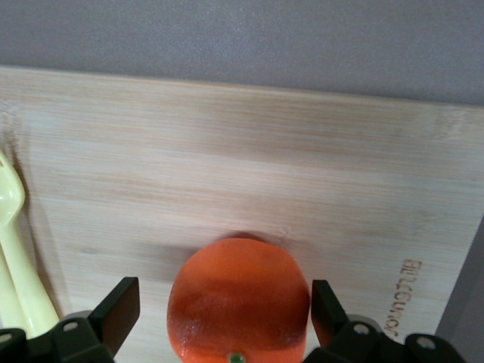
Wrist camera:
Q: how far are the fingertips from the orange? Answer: 3.9 centimetres
